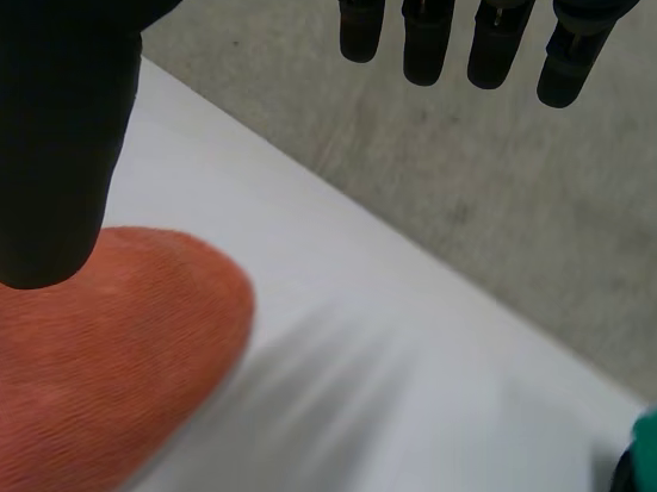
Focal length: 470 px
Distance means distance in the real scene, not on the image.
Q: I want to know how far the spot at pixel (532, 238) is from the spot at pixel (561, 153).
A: 0.110 meters
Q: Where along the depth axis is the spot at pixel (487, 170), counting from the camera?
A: 0.595 meters
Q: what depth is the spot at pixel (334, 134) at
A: 0.679 meters
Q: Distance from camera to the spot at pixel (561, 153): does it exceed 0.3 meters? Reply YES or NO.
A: YES
